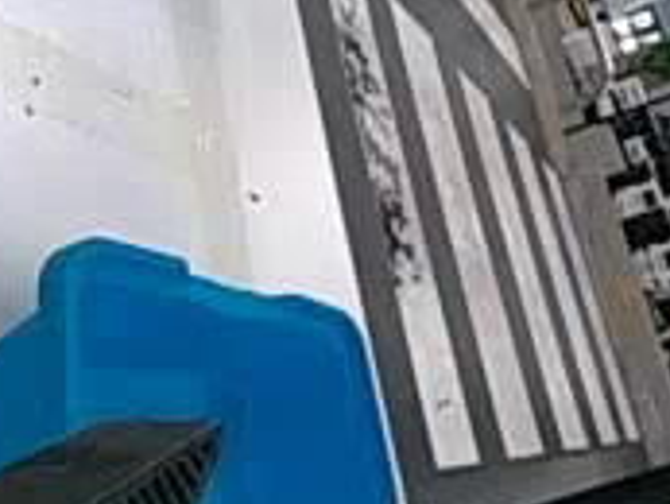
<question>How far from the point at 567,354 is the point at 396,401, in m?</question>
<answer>2.6</answer>
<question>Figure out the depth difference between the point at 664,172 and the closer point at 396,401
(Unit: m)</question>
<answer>5.1</answer>
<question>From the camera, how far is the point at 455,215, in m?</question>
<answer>3.8</answer>
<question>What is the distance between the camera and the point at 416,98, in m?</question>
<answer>3.8</answer>
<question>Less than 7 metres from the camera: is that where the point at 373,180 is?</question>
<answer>Yes</answer>
